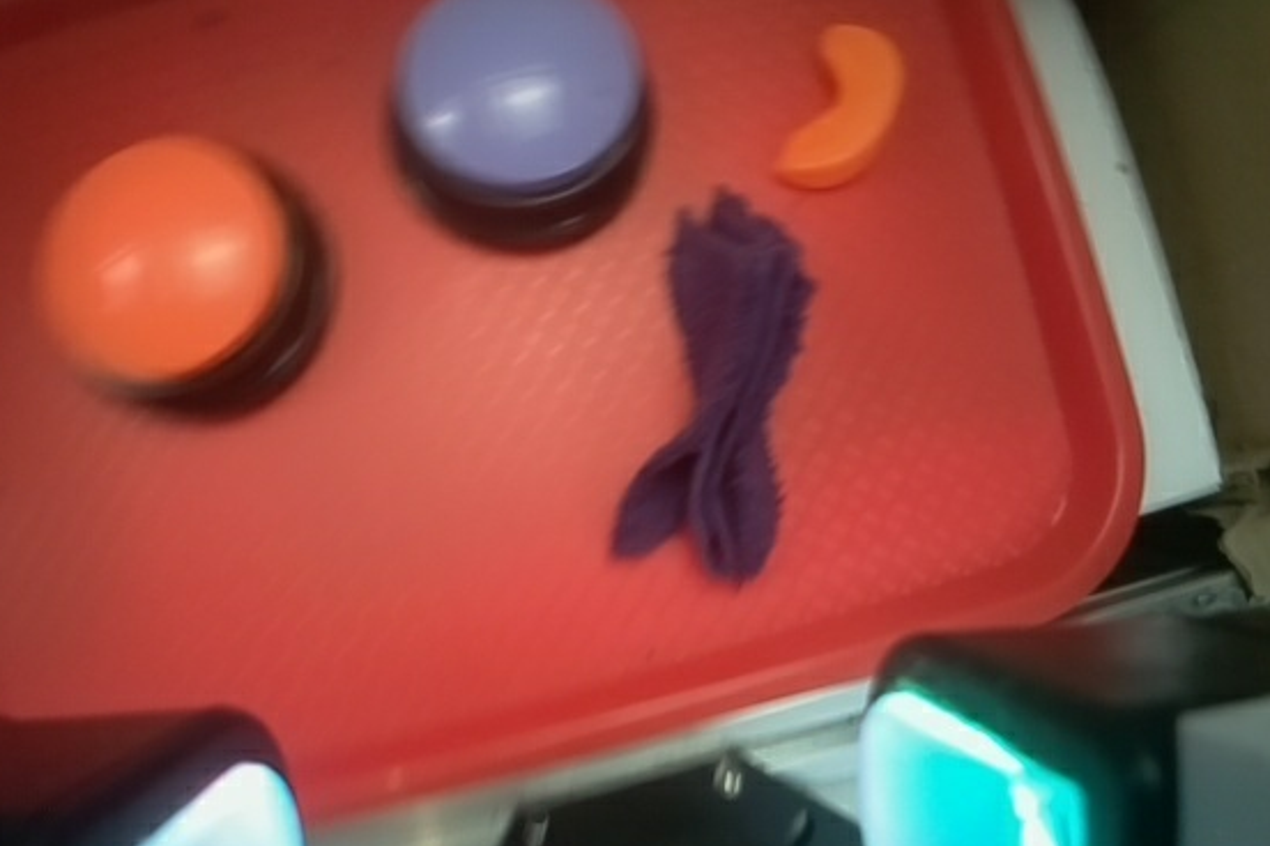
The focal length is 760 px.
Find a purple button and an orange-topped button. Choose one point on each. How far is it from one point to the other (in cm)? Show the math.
Purple button: at (518, 90), depth ≈ 21.7 cm
Orange-topped button: at (164, 265), depth ≈ 21.5 cm
Offset across the image ≈ 11.5 cm
Depth offset = 21.7 - 21.5 = 0.2 cm
Straight-line distance = sqrt(offset across the image^2 + depth offset^2) = sqrt(11.5^2 + 0.2^2) = 11.5 cm
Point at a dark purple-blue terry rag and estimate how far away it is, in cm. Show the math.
Location: (725, 394)
Edges: (692, 546), (759, 214)
Apparent span = sqrt((759 - 692)^2 + (546 - 214)^2) = 339 px
Actual span ≈ 11.4 cm
Distance = focal length * actual span / apparent span = 760 * 11.4 / 339 = 25.6 cm
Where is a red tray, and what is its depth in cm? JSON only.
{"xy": [355, 637], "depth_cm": 24.5}
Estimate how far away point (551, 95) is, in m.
0.218
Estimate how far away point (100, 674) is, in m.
0.240
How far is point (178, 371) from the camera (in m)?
0.220
